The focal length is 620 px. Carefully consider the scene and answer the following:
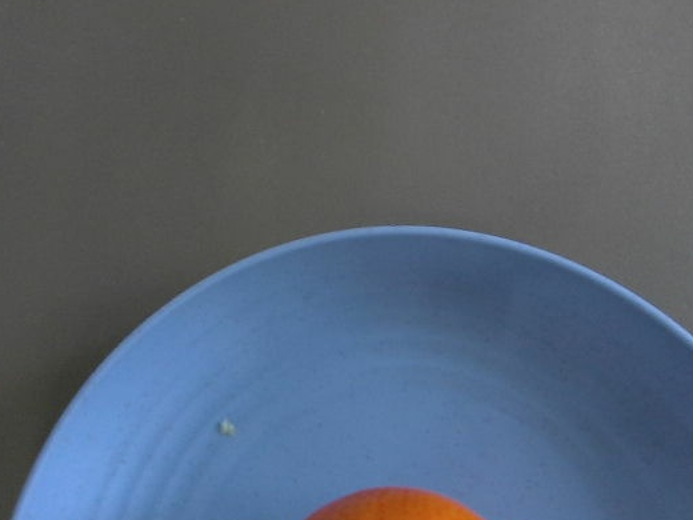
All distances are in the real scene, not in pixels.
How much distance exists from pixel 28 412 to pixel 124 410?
47mm

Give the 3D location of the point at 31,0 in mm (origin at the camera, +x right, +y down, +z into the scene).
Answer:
(-125, -103, 243)

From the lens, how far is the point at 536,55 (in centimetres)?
21.8

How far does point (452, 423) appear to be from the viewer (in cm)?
19.3

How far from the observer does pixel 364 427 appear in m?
0.196

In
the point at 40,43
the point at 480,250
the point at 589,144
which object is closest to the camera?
the point at 480,250

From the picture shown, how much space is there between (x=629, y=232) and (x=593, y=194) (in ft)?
0.056

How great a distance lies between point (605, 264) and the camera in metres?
0.201

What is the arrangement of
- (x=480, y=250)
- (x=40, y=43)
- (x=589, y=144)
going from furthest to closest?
(x=40, y=43)
(x=589, y=144)
(x=480, y=250)

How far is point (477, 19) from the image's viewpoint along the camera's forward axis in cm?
22.3

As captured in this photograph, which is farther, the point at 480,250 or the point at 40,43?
the point at 40,43

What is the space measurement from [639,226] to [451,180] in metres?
0.063

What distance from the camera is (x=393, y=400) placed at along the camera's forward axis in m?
0.196

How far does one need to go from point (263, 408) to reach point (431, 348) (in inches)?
2.24

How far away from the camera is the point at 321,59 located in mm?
225

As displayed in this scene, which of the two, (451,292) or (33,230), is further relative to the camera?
(33,230)

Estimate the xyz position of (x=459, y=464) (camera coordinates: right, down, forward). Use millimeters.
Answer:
(35, 63, 191)

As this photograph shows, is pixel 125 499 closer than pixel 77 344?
Yes

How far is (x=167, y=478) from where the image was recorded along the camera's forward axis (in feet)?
0.641

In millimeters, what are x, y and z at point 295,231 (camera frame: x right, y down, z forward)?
(-18, -10, 214)

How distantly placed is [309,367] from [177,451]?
1.94 inches

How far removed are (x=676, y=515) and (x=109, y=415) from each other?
16.9cm

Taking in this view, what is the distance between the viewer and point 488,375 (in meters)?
0.193
